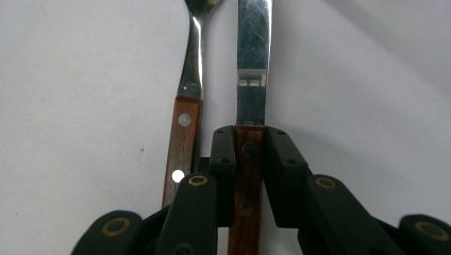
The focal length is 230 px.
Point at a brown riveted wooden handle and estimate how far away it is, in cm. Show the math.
Pixel: (182, 153)
Endpoints: (168, 151), (196, 155)
Span in the image = sqrt((196 - 168)**2 + (155 - 151)**2) = 28 px
Actual span ~ 1.4 cm
Depth = focal length * actual span / span in the image = 230 * 1.4 / 28 = 11.5 cm
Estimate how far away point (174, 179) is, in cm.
10.4
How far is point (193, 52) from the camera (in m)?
0.112
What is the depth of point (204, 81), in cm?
11.4
